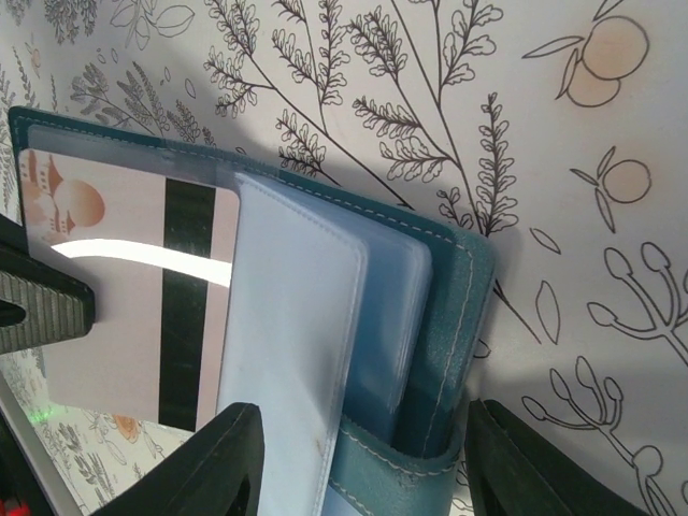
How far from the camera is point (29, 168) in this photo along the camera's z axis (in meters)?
0.118

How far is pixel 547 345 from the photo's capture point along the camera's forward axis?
84 mm

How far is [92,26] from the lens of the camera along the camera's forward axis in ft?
0.563

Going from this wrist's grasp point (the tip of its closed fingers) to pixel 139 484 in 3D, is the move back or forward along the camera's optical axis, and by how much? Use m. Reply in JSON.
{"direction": "back", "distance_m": 0.033}

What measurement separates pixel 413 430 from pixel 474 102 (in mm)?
66

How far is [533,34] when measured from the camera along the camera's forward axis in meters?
0.076

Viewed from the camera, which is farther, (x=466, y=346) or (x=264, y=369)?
(x=264, y=369)

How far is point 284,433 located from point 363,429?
27mm

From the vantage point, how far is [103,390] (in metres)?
0.148

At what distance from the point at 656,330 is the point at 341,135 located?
73 mm

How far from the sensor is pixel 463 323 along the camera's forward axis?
8.6cm

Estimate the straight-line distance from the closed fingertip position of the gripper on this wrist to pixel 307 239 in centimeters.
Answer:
4.2

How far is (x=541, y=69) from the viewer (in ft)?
0.251

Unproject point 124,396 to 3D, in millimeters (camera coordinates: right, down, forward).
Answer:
(-69, 44, 147)

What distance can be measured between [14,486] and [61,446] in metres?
0.095

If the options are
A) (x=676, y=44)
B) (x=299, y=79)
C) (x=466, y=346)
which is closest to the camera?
(x=676, y=44)

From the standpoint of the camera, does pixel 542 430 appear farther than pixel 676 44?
Yes

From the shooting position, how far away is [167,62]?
145 millimetres

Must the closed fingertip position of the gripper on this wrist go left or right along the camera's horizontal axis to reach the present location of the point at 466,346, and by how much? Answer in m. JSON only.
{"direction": "right", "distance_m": 0.018}

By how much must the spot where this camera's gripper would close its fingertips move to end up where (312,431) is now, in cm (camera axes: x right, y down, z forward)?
(-1.3, 0.5, 1.0)

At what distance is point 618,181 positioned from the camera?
0.072 m

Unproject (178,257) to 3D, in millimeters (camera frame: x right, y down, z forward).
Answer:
(-44, 0, 126)

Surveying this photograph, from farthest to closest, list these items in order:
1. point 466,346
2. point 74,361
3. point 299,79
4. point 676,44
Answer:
point 74,361 > point 299,79 > point 466,346 > point 676,44

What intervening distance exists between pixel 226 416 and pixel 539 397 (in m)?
0.059

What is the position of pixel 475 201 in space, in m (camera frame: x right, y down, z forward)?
(0.025, -0.011, 0.088)
